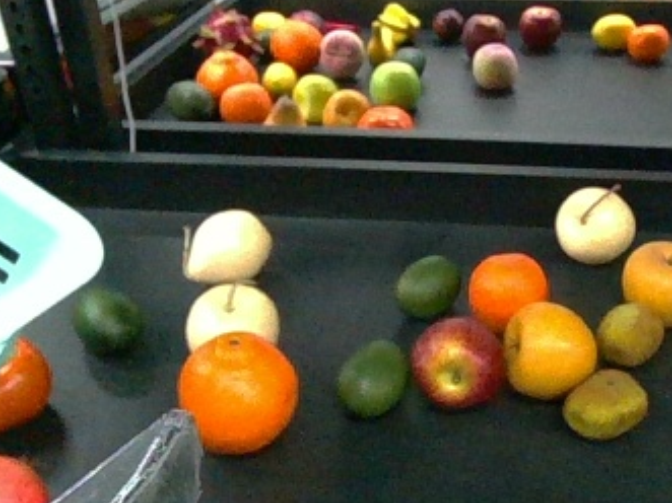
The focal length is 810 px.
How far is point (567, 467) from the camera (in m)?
0.666
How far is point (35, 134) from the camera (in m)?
1.099
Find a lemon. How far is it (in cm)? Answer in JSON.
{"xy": [610, 33], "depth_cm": 167.6}
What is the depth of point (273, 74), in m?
1.508
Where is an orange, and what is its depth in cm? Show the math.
Position in the image: (236, 384)
Opposite edges: (211, 339), (267, 442)
Apparent size = sqrt((267 - 211)^2 + (442 - 339)^2) = 117 px
True size: about 9.7 cm
Distance from the camera = focal length * true size / apparent size = 810 * 9.7 / 117 = 67.2 cm
